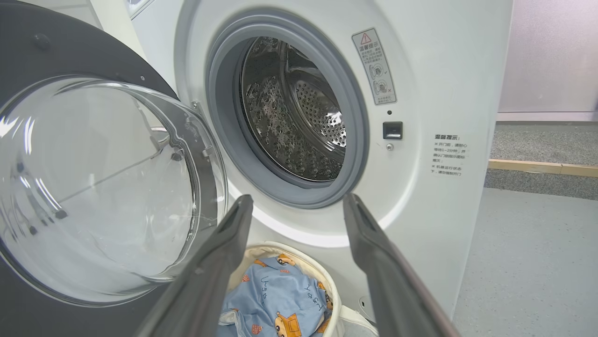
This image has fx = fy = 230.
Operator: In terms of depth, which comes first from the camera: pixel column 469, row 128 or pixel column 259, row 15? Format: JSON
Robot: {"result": "pixel column 469, row 128"}
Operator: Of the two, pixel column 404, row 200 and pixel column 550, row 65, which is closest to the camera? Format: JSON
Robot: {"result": "pixel column 404, row 200"}
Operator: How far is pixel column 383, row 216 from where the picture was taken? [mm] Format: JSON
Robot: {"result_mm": 354}
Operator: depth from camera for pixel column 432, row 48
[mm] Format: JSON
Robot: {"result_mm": 210}
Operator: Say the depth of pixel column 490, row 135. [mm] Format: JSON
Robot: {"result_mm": 220}
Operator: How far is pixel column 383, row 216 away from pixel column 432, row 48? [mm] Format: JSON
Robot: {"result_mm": 235}
